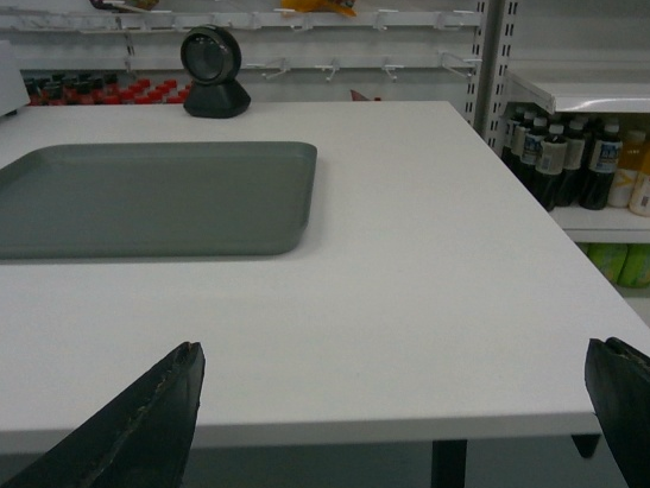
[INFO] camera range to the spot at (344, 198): 506 millimetres
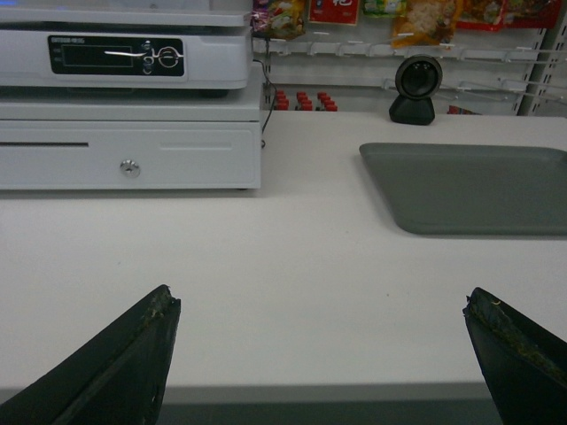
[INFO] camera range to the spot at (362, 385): 229 millimetres
